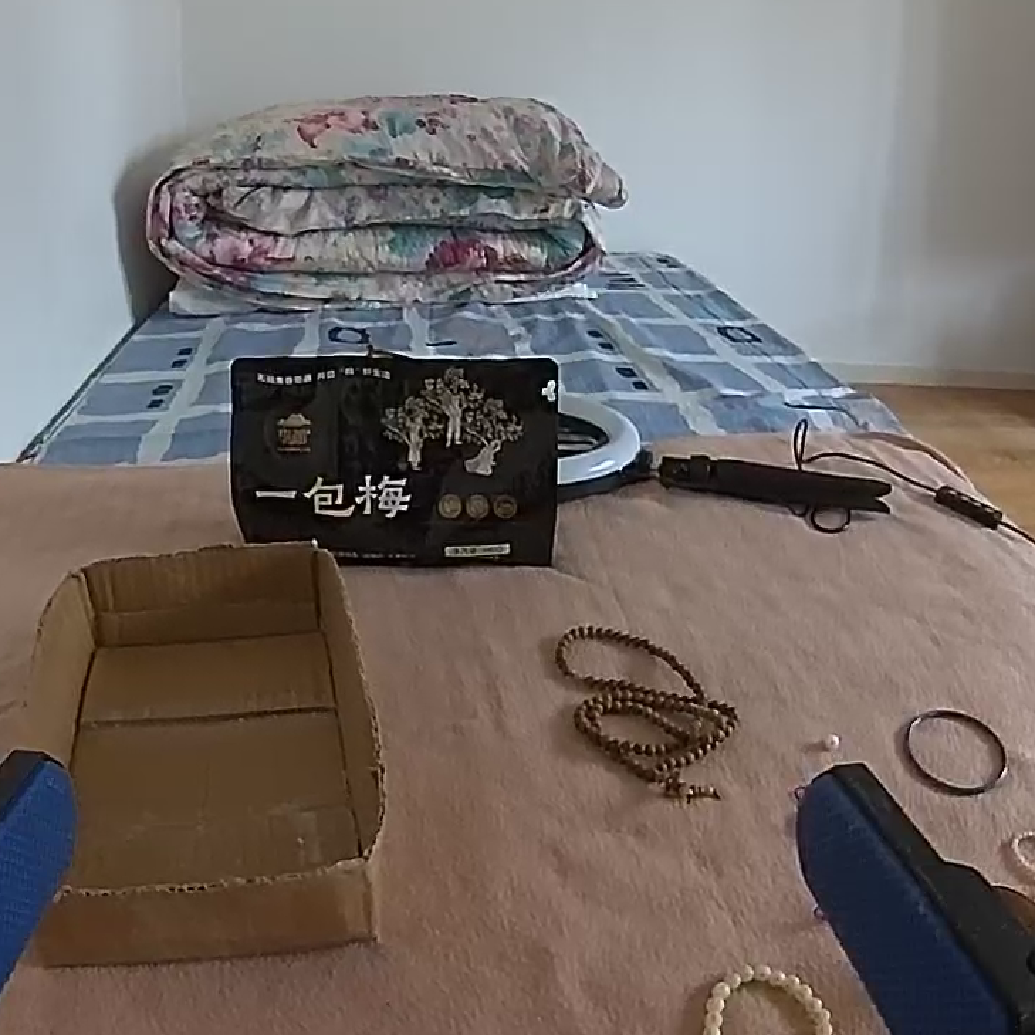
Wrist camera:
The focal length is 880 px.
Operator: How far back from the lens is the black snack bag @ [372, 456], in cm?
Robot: 62.6 centimetres from the camera.
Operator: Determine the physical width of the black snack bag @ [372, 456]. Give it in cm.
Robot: Approximately 14.9 centimetres.
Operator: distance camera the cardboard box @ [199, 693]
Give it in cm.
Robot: Roughly 50.4 centimetres.
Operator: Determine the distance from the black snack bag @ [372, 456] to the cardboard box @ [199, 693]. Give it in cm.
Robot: ~21.5 centimetres
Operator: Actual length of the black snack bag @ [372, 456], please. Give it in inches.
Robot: around 9.3 inches
